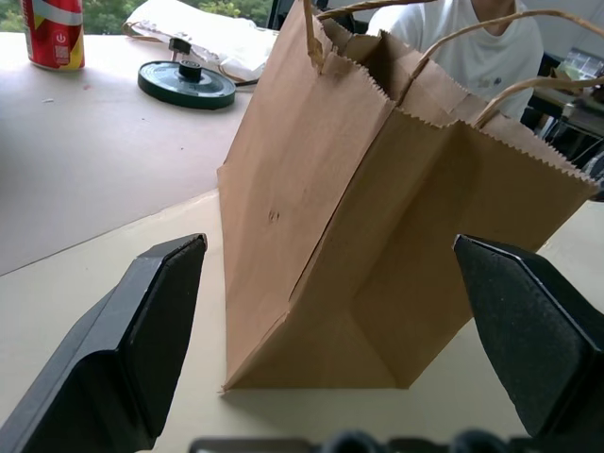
farther item, point (x=201, y=120) vs the bag at (x=377, y=217): point (x=201, y=120)
farther item, point (x=169, y=220) vs point (x=223, y=293): point (x=169, y=220)
farther item, point (x=546, y=363) vs point (x=117, y=83): point (x=117, y=83)
camera range to point (x=473, y=179) (cm): 12
true distance point (x=117, y=83) to the bag at (x=377, y=217) (cm): 43
dist point (x=223, y=293) to point (x=169, y=220) (cm): 8
